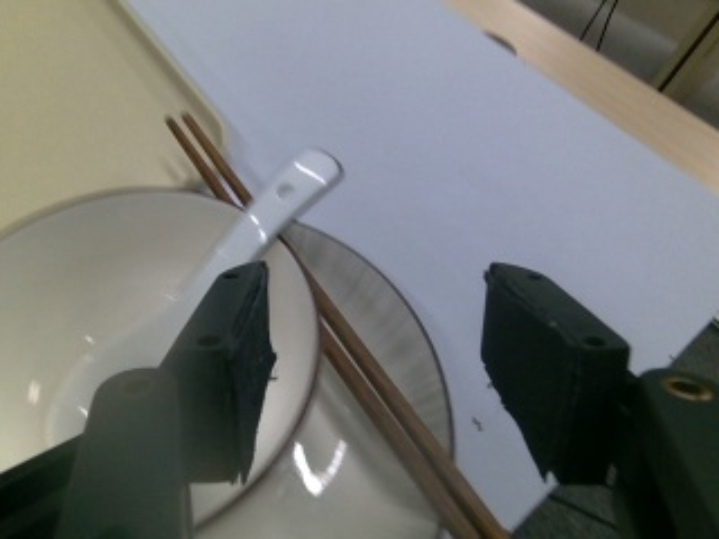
the white spoon at (275, 207) range from camera (centimeters) ... 15.6
farther-by point (156, 185) vs the plate at (387, 326) (centimeters) ... 5.5
point (335, 97) or point (55, 409) in front ... point (55, 409)
3D distance between the white spoon at (275, 207) and the plate at (387, 326) (centimeters) ... 7.1
3D dist point (1, 394) to point (335, 97) (centimeters) ... 24.4
closer one (point (394, 266), point (1, 394)) ... point (1, 394)
point (589, 434) z distance from camera (centimeters) ... 7.5
